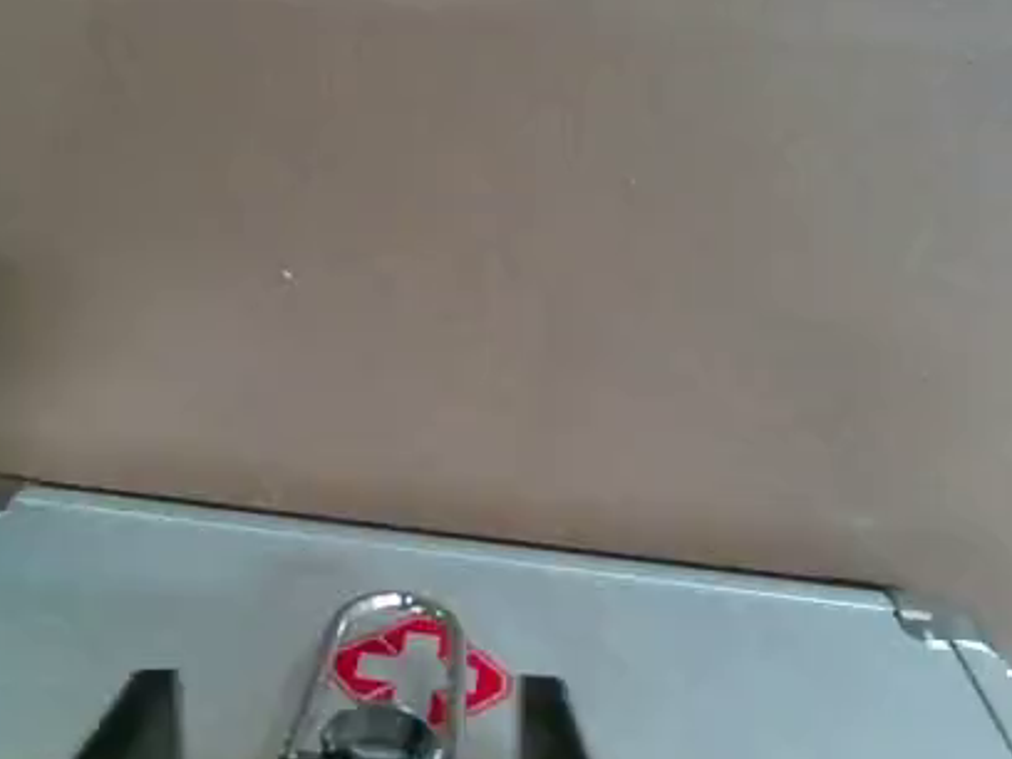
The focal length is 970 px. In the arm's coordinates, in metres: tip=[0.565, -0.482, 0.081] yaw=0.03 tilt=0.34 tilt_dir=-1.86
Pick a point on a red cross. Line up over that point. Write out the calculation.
Red cross: pixel (415, 673)
Spot straight below the gripper: (350, 717)
Error right in the image ≈ 0.008 m
Error up in the image ≈ -0.007 m, ignoring height (the point only appears above the landing spot because of the viewpoint)
Image right, in the arm's axes = (cos(yaw), sin(yaw)) = (cos(0.03), sin(0.03)) = (1.000, 0.030)
Image up, in the arm's axes = (-sin(yaw), cos(yaw)) = (-0.030, 1.000)
Move = error right * image right + error up * image up = 0.008 * (1.000, 0.030) + (-0.007) * (-0.030, 1.000) = (0.008, -0.007) m
Goal = tip + move = (0.565, -0.482) + (0.008, -0.007) = (0.573, -0.489) m
Length of the move = sqrt(0.008^2 + (-0.007)^2) = 0.011 m
Lined up already (within 0.02 m)? 0.011 < 0.02, so yes
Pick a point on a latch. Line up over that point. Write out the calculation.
Latch: pixel (373, 752)
Spot straight below the gripper: (350, 717)
Error right in the image ≈ 0.006 m
Error up in the image ≈ 0.009 m, ignoring height (the point only appears below the landing spot because of the viewpoint)
Image right, in the arm's axes = (cos(yaw), sin(yaw)) = (cos(0.03), sin(0.03)) = (1.000, 0.030)
Image up, in the arm's axes = (-sin(yaw), cos(yaw)) = (-0.030, 1.000)
Move = error right * image right + error up * image up = 0.006 * (1.000, 0.030) + 0.009 * (-0.030, 1.000) = (0.006, 0.009) m
Goal = tip + move = (0.565, -0.482) + (0.006, 0.009) = (0.571, -0.473) m
Length of the move = sqrt(0.006^2 + 0.009^2) = 0.011 m
Lined up already (within 0.02 m)? 0.011 < 0.02, so yes
